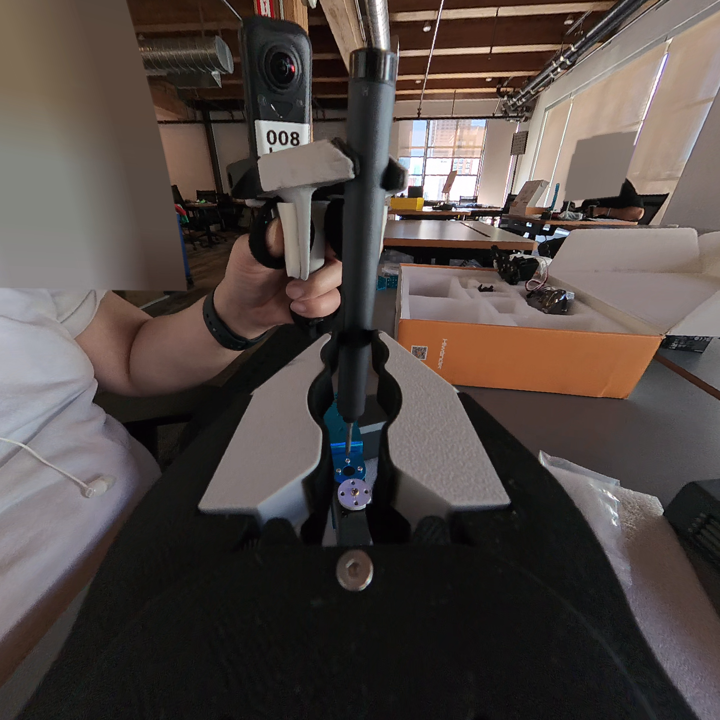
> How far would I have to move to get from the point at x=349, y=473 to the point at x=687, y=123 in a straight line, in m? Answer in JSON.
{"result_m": 5.96}
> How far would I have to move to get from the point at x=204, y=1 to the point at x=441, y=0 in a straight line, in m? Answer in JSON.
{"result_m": 3.17}
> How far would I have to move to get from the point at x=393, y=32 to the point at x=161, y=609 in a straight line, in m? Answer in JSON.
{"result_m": 6.61}
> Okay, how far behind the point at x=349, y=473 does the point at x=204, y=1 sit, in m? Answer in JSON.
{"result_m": 3.92}
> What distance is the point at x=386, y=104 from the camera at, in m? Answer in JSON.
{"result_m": 0.10}
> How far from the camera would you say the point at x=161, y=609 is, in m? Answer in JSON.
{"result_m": 0.05}
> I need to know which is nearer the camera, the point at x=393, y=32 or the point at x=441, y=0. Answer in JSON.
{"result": "point at x=441, y=0"}
